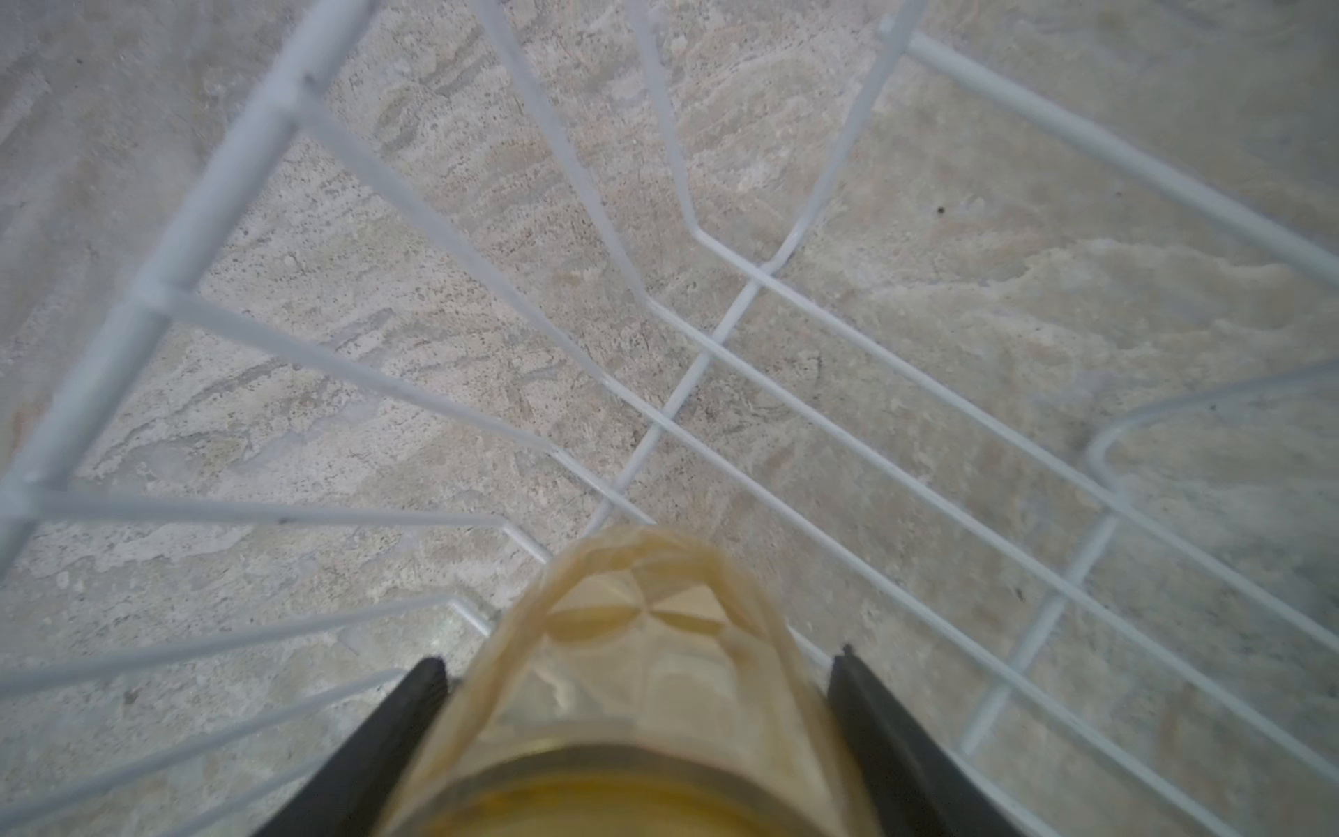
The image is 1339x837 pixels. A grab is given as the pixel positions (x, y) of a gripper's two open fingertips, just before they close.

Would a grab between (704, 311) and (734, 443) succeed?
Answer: Yes

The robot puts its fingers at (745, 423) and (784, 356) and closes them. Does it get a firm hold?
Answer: Yes

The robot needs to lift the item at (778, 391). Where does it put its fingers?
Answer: [[686, 330], [831, 438]]

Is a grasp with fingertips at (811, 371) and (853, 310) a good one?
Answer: Yes

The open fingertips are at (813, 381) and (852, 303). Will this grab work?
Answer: Yes

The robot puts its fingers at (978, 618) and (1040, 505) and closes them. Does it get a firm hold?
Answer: Yes

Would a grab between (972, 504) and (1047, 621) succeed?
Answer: No

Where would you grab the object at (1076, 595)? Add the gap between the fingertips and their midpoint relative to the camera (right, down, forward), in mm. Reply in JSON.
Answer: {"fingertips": [[984, 601], [1030, 520]], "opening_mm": 27, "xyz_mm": [113, 40, 141]}

